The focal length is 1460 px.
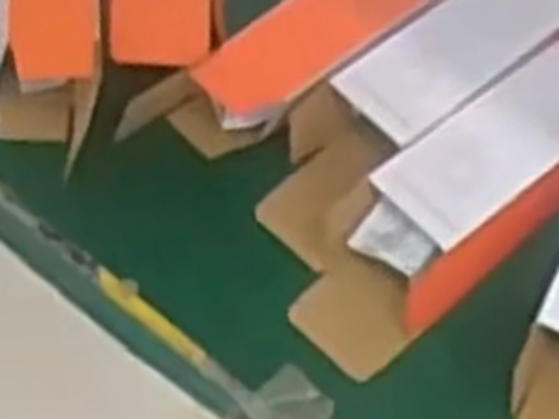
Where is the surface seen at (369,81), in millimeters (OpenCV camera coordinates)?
(54, -77, 886)

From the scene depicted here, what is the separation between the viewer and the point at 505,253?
84.6cm

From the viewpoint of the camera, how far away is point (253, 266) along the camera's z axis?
2.805 ft

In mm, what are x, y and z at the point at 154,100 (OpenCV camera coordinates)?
(-76, -67, 884)

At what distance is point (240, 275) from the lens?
2.788 ft

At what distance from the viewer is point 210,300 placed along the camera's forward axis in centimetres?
83.7

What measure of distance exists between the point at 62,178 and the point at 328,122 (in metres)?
0.163

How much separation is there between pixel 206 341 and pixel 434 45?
23.6cm

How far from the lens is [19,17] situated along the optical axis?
88.2 cm

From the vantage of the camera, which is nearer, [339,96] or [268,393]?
[268,393]

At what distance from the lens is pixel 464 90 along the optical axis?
89.9 centimetres

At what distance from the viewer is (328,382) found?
823mm

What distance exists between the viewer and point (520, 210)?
33.78 inches

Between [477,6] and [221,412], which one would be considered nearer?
[221,412]

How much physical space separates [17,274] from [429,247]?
0.232m

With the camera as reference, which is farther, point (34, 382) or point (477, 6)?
point (477, 6)

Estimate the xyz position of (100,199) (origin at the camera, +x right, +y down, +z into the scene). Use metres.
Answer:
(-0.107, -0.006, 0.871)

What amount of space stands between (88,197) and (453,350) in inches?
9.08

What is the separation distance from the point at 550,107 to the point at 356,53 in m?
0.121

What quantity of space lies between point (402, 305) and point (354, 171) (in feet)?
0.293

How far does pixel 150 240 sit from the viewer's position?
859mm
